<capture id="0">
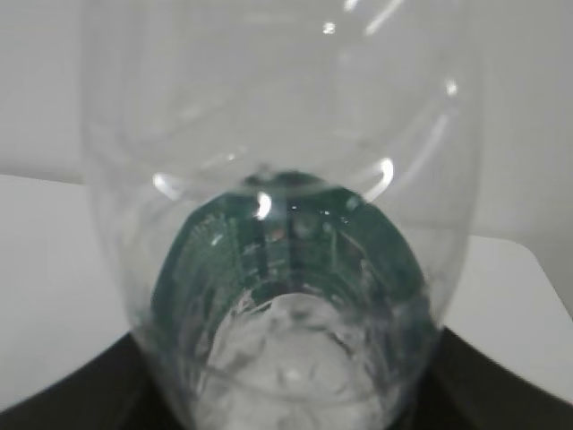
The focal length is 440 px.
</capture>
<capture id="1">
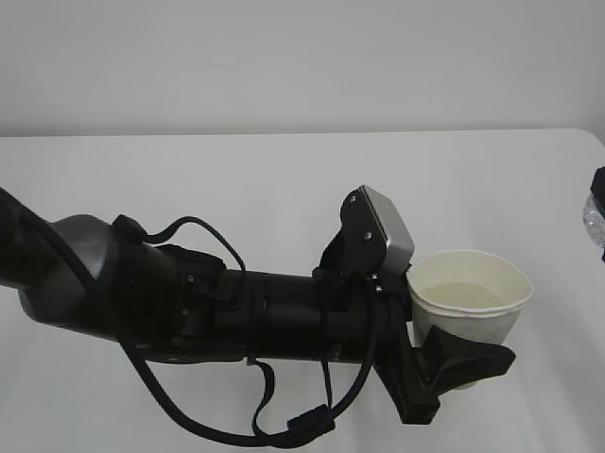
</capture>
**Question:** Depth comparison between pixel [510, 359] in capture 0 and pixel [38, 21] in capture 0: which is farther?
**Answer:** Pixel [38, 21] in capture 0.

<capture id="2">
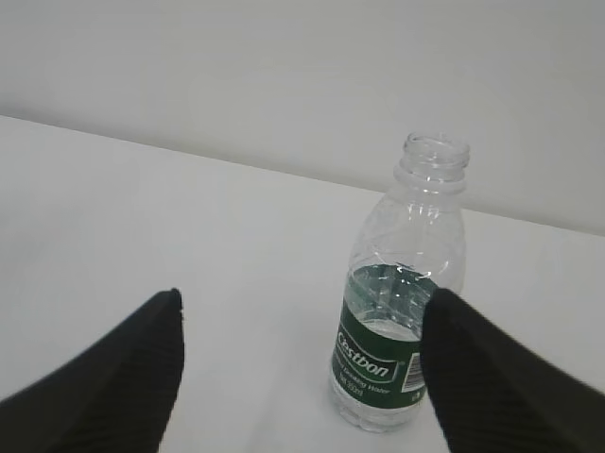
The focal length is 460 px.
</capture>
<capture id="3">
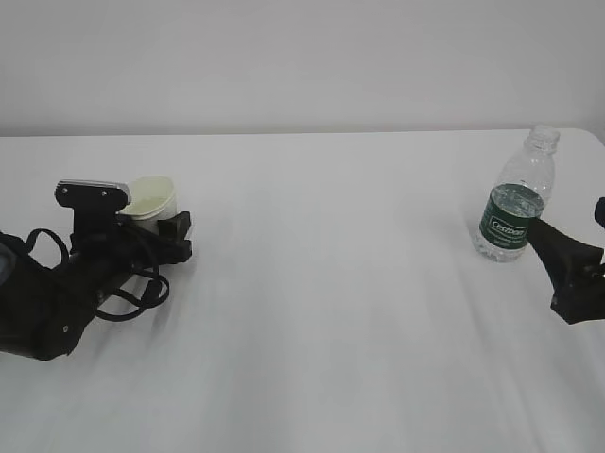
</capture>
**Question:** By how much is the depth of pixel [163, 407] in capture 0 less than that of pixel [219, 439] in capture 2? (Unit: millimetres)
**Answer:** 174 mm.

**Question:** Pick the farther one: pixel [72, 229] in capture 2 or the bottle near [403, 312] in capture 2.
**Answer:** Pixel [72, 229] in capture 2.

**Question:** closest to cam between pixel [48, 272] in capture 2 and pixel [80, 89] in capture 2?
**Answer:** Pixel [48, 272] in capture 2.

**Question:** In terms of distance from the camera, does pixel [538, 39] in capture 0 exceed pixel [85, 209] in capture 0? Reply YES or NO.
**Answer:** NO.

